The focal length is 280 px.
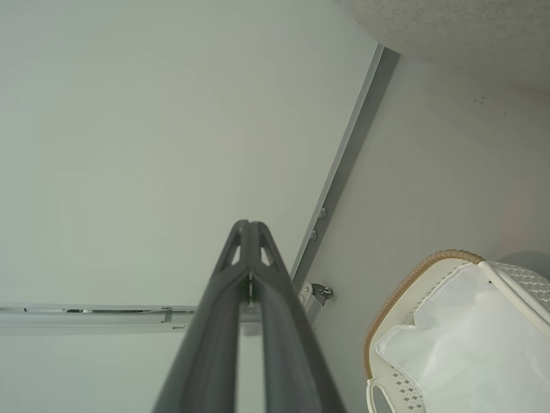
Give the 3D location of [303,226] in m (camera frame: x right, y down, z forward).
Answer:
(0.088, 0.062, 0.895)

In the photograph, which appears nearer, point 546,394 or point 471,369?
point 546,394

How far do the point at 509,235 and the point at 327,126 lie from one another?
1.421 ft

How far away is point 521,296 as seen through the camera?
305mm

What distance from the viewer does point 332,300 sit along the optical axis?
0.880 meters

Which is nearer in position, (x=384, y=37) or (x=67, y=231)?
(x=384, y=37)

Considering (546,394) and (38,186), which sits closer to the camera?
(546,394)

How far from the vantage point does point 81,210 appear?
0.686m

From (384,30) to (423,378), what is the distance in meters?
0.523

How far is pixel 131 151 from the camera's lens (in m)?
0.647

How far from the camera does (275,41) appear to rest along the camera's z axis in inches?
23.79

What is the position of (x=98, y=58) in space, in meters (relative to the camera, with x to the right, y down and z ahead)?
(-0.364, -0.308, 0.533)

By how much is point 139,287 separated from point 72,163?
1.475 ft

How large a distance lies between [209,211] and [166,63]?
388 mm

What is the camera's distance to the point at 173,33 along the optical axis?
0.549 m

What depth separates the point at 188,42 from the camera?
564mm

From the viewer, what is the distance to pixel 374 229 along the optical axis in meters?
0.735
